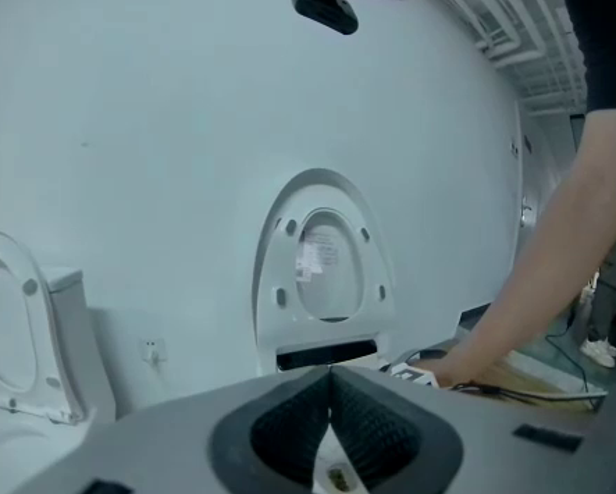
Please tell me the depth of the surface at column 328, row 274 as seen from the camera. 23.2 inches.
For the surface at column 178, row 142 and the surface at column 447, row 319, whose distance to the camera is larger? The surface at column 447, row 319.
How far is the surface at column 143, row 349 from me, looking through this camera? 19.9 inches.
